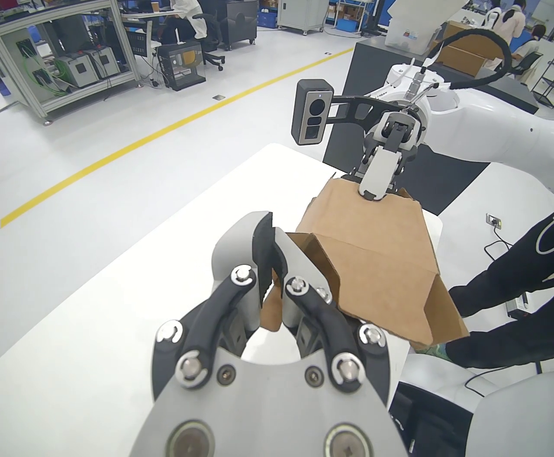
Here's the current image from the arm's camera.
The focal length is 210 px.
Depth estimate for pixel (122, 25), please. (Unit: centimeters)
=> 198.9 centimeters
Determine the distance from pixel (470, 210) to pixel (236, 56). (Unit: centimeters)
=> 395.4 centimeters
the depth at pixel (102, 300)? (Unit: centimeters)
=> 39.9 centimeters
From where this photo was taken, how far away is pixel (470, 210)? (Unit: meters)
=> 1.551 meters
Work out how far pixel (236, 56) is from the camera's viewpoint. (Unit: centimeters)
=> 335.2 centimeters
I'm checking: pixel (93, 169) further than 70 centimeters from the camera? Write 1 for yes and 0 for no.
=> 1
